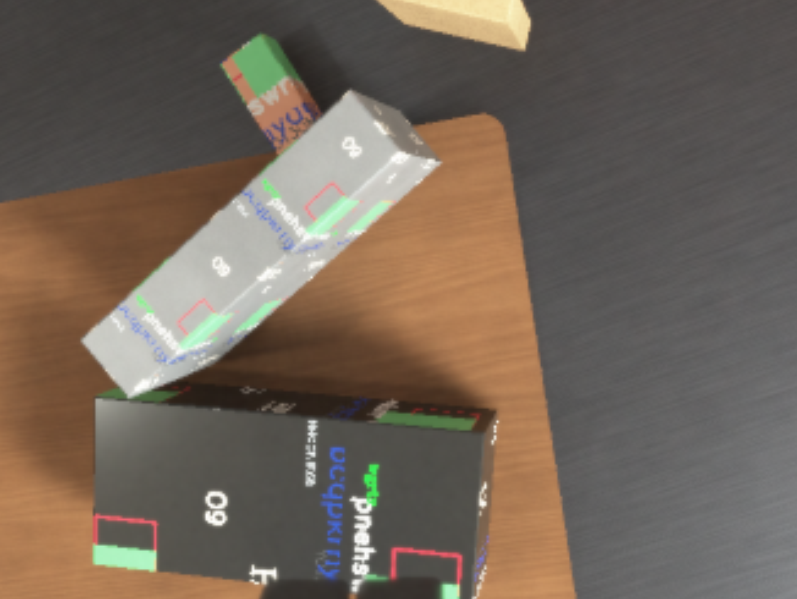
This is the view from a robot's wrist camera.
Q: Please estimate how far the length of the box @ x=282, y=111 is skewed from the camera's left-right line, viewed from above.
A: About 57°
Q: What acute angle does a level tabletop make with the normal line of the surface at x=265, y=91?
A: About 90°
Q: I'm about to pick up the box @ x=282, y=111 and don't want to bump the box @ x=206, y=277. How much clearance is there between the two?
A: About 6 mm
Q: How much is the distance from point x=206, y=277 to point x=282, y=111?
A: About 96 mm
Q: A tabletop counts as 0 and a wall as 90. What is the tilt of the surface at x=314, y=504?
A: About 0°
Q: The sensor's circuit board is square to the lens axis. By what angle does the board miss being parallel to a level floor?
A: About 12°
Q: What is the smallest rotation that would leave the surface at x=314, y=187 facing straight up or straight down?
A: About 0°
